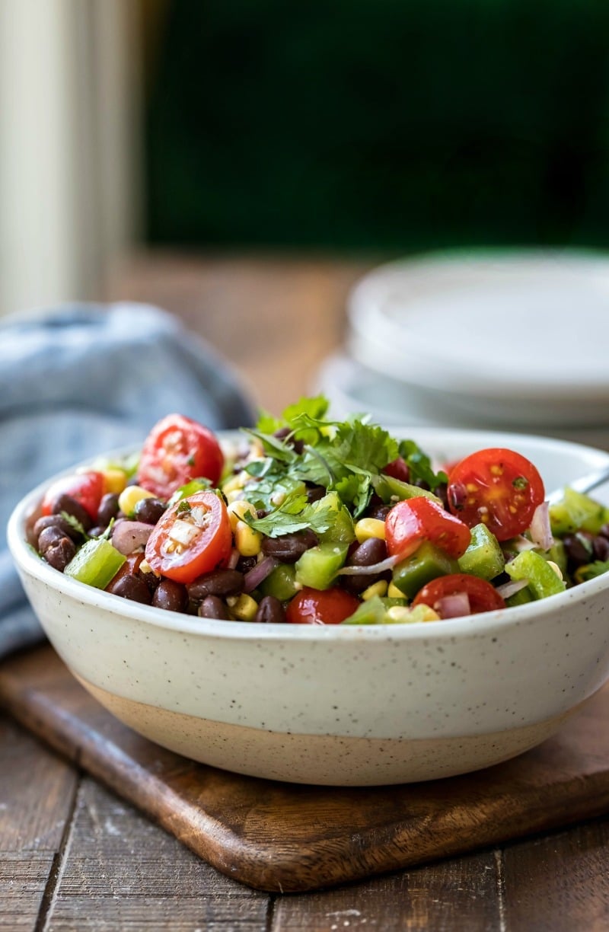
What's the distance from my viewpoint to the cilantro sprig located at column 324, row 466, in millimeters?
468 mm
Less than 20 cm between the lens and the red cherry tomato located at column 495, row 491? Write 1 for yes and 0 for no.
0
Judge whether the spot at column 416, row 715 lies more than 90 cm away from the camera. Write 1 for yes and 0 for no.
0
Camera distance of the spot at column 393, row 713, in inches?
16.9 in
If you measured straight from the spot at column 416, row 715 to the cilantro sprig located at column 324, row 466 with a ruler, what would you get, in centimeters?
7.6 cm
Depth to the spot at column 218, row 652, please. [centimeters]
42.6 cm
